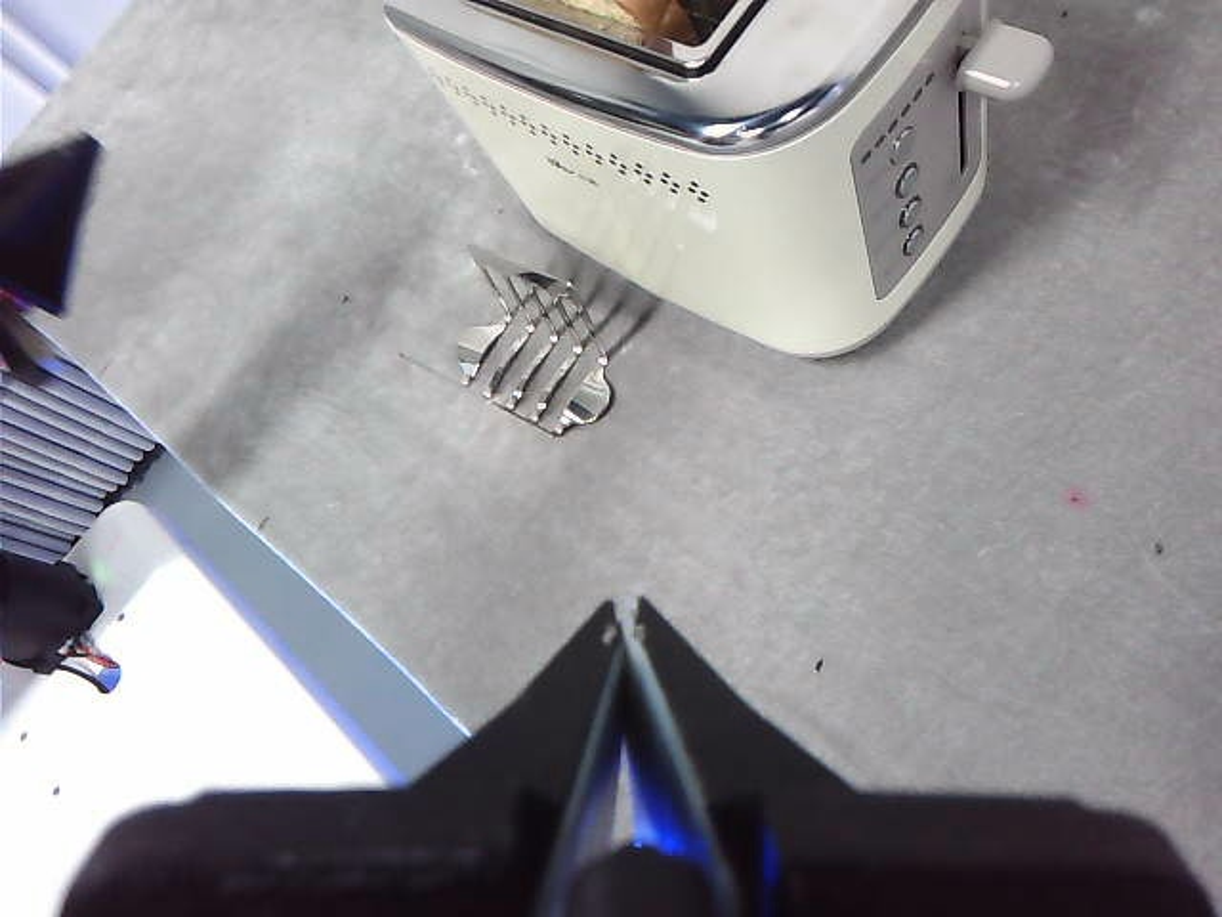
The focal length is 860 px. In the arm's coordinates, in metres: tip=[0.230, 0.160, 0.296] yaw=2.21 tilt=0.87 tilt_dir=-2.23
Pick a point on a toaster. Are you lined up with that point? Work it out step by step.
Toaster: at (764, 155)
Going straight down, the gripper lands at: (825, 808)
Offset right in the image: about 0.014 m (as if seen from straight overhead; perspective puts the point's pixel left of the landing spot)
Offset up in the image: about 0.193 m
Image right, in the arm's axes = (cos(yaw), sin(yaw)) = (cos(2.21), sin(2.21)) = (-0.597, 0.803)
Image up, in the arm's axes = (-sin(yaw), cos(yaw)) = (-0.803, -0.597)
Move = offset right * image right + offset up * image up = 0.014 * (-0.597, 0.803) + 0.193 * (-0.803, -0.597) = (-0.163, -0.104) m
New position = tip + move = (0.230, 0.160) + (-0.163, -0.104) = (0.067, 0.056) m
Distance to move = sqrt((-0.163)^2 + (-0.104)^2) = 0.193 m
Lined up (within 0.02 m)? 0.193 >= 0.02, so no
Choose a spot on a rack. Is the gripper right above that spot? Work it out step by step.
Rack: at (539, 344)
Going straight down, the gripper lands at: (825, 808)
Offset right in the image: about -0.141 m
Offset up in the image: about 0.252 m
Image right, in the arm's axes = (cos(yaw), sin(yaw)) = (cos(2.21), sin(2.21)) = (-0.597, 0.803)
Image up, in the arm's axes = (-sin(yaw), cos(yaw)) = (-0.803, -0.597)
Move = offset right * image right + offset up * image up = -0.141 * (-0.597, 0.803) + 0.252 * (-0.803, -0.597) = (-0.118, -0.264) m
New position = tip + move = (0.230, 0.160) + (-0.118, -0.264) = (0.112, -0.104) m
Distance to move = sqrt((-0.118)^2 + (-0.264)^2) = 0.289 m
Lined up (within 0.02 m)? 0.289 >= 0.02, so no
